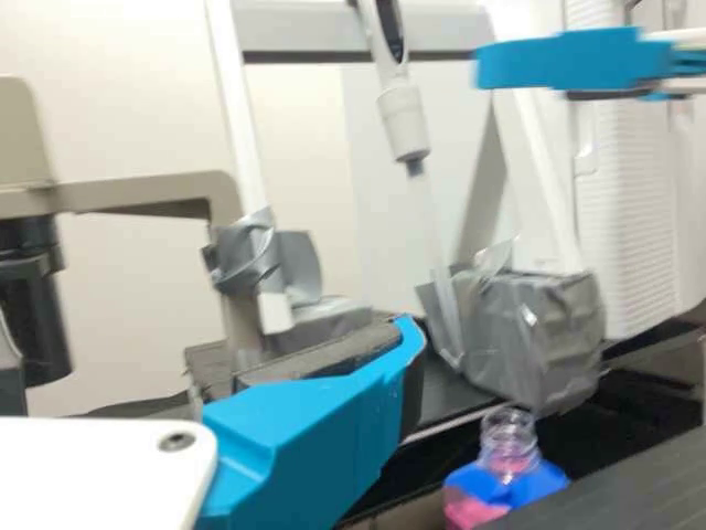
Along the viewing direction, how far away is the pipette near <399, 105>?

about 35.4 cm

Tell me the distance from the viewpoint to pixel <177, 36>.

about 89.8 cm

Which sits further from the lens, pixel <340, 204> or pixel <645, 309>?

pixel <340, 204>

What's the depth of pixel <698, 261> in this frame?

about 57.7 cm

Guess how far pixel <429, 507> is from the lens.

about 49.6 cm

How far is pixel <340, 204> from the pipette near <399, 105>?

about 61.6 cm

